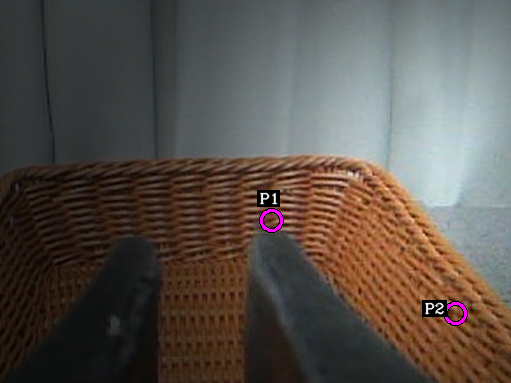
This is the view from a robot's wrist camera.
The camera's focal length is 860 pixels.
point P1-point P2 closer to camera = Point P2.
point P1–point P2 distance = 18 cm.
